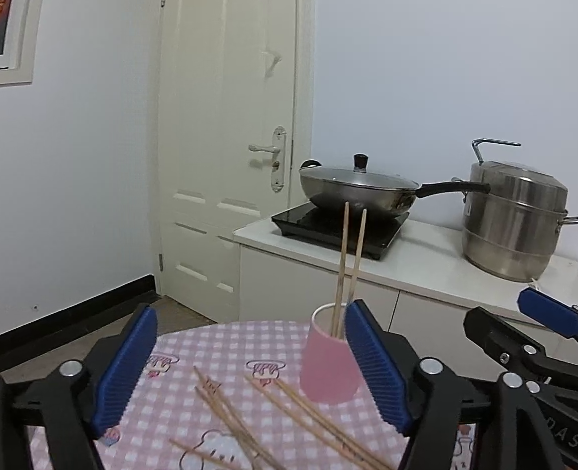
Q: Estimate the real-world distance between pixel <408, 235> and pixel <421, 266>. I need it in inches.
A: About 8.5 in.
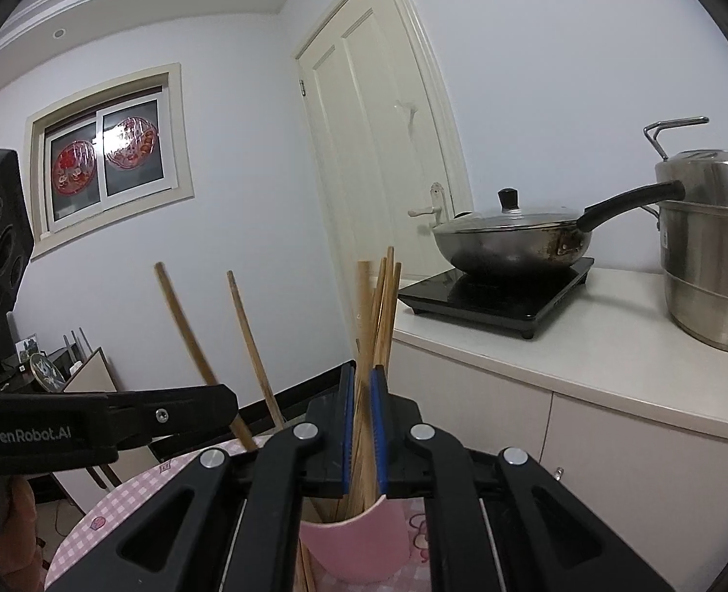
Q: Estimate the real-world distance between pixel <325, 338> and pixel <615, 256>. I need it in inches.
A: About 59.8 in.
